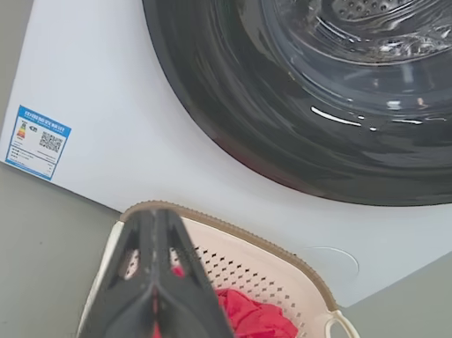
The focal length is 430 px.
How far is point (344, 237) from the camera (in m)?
0.641
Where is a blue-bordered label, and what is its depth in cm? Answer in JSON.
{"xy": [39, 138], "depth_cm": 60.0}
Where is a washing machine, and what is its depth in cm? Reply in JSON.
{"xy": [351, 37], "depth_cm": 46.4}
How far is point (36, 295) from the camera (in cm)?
55.8
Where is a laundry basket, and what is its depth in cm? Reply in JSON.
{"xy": [250, 266], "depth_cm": 59.3}
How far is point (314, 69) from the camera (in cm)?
47.5
